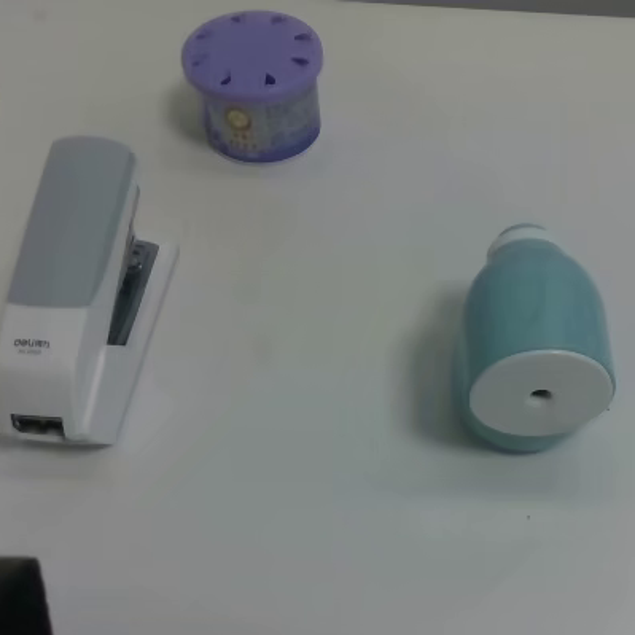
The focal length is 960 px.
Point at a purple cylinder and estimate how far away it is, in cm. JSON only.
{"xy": [252, 62], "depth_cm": 50.6}
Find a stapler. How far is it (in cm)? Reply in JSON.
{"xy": [89, 282], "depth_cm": 40.3}
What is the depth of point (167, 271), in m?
0.48
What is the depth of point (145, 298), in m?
0.47
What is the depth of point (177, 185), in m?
0.53
